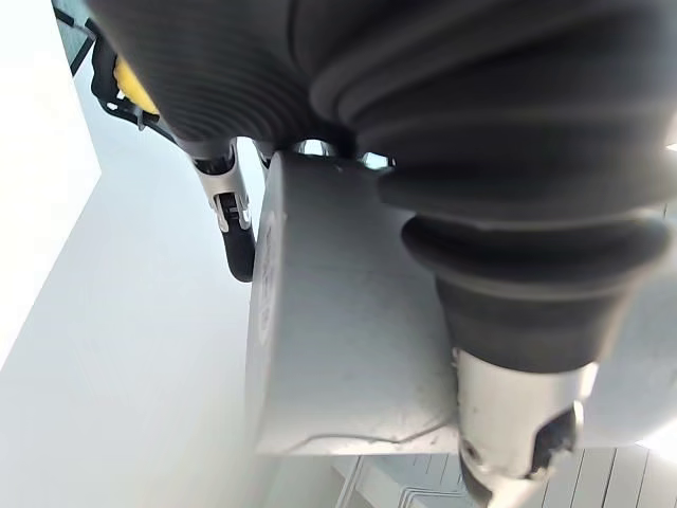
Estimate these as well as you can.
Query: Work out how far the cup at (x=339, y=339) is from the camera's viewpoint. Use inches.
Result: Its depth is about 2.8 inches.
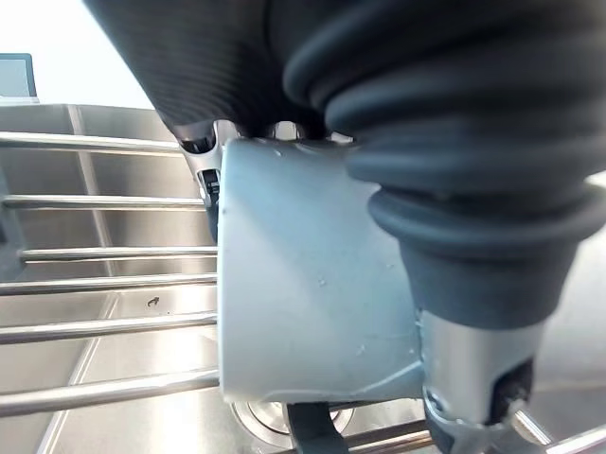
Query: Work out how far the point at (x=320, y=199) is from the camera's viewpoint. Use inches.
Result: Its depth is about 3.0 inches.
